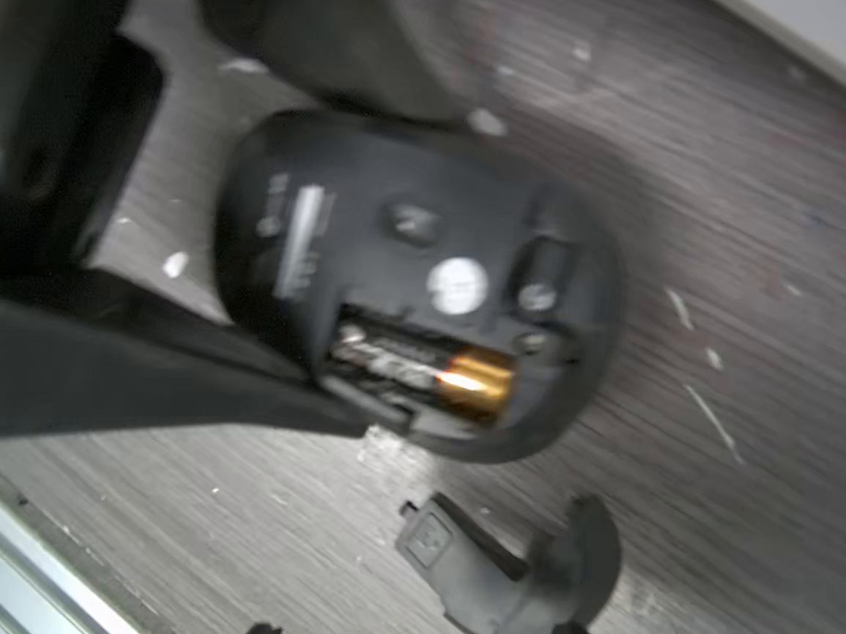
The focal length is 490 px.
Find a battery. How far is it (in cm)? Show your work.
Location: (463, 375)
Edge pixels: (334, 342), (510, 392)
Size in pixels = √((510 − 334)² + (392 − 342)²) = 183 px
Physical size ≈ 3.8 cm
Distance from the camera = focal length × physical size ÷ size in pixels = 490 × 3.8 ÷ 183 = 10.2 cm
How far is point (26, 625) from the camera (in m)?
0.20
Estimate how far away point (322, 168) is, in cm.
10.0
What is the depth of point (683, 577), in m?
0.12
